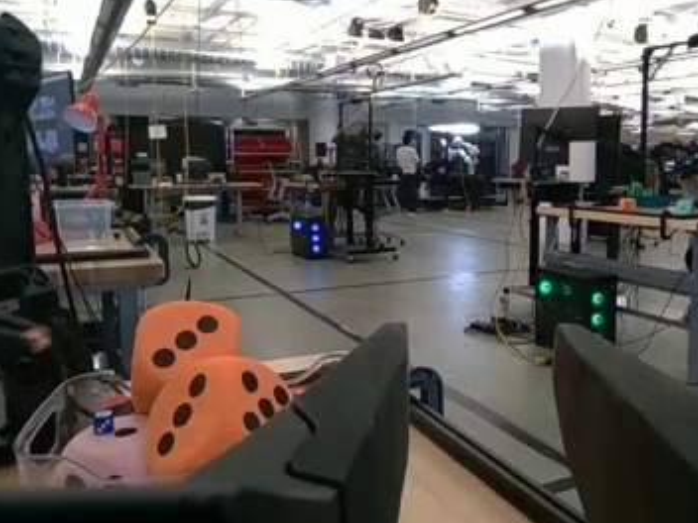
Estimate depth: point (82, 141). Give it in centimetres. A rough figure will do. Say it as you would aloud.
=> two hundred ninety-three centimetres
Now determine: point (76, 121) or point (631, 262), which is farther from the camera?
=> point (631, 262)
How far apart, point to point, are point (484, 409) and point (82, 141) (centimetres)? A rough figure will do. Say it as you would aloud.
=> two hundred twelve centimetres
Distance of point (334, 64) from camera < 1000 centimetres?
=> yes
what depth is point (455, 302) at
Give it in centimetres. A rough figure will do. Say it as you would aloud.
=> four hundred fifty-eight centimetres
So how far away from us is point (484, 409) in this picture (centimetres)? A rough figure will do. Say it as you would aloud.
=> two hundred eighty-eight centimetres
How far off is point (677, 286) from whoever took this picture (centimetres)? A rough figure will do. Say it as you would aloud.
=> two hundred ninety-nine centimetres
